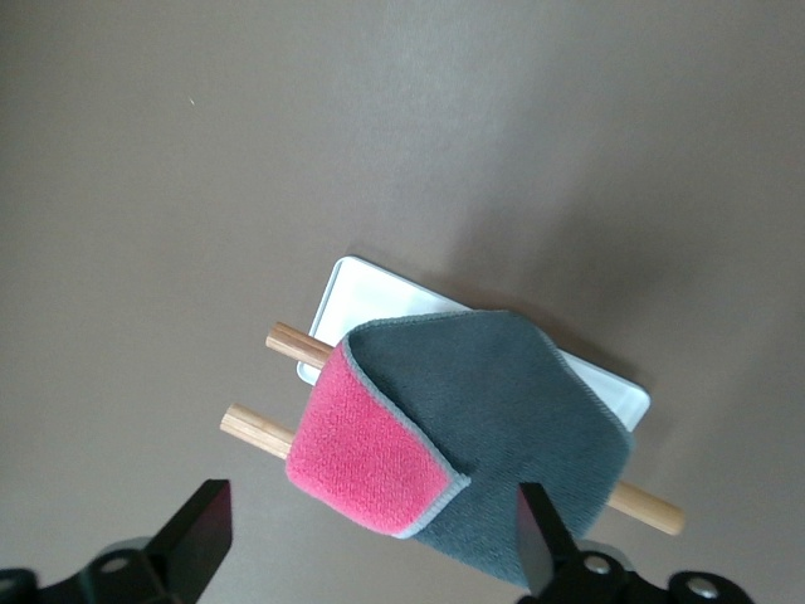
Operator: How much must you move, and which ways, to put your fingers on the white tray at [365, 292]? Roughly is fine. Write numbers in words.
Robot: left by nineteen millimetres, up by fifty-six millimetres and forward by one hundred ninety-one millimetres
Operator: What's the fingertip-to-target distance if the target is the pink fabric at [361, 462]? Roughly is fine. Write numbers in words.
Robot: sixty-eight millimetres
